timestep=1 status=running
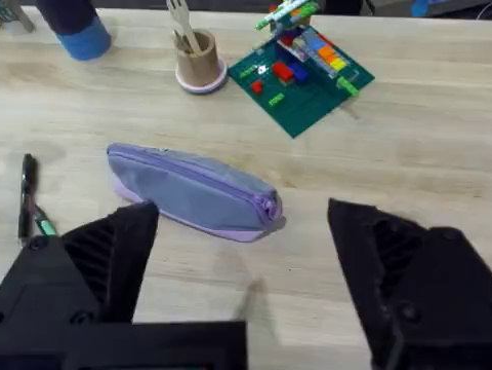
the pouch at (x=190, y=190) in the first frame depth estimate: 0.417 m.
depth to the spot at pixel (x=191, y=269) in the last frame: 0.463 m.
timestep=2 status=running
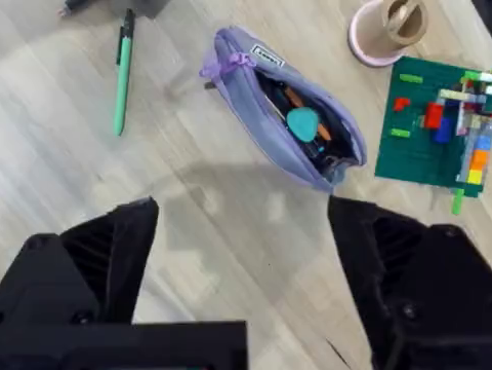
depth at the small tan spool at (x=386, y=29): 0.411 m.
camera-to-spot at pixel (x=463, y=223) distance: 0.527 m.
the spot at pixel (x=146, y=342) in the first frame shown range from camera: 0.096 m.
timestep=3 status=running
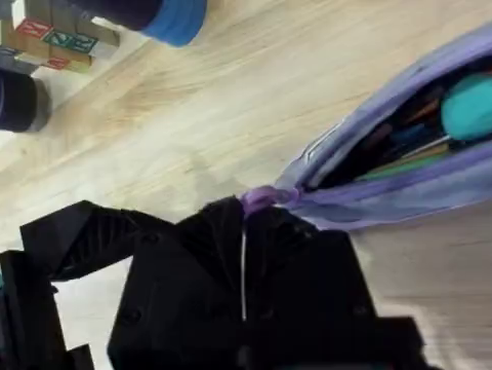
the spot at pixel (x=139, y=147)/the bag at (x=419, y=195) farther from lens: The spot at pixel (x=139, y=147).
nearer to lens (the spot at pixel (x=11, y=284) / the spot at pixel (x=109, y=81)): The spot at pixel (x=11, y=284).
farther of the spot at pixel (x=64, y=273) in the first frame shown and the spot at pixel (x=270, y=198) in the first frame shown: The spot at pixel (x=270, y=198) in the first frame shown.
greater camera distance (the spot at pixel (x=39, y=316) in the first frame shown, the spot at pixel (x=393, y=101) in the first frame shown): The spot at pixel (x=393, y=101) in the first frame shown.
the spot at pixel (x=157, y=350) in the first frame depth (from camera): 0.094 m.
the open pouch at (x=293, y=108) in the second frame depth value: 0.447 m.
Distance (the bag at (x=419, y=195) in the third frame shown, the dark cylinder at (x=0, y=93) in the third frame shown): 0.573 m.
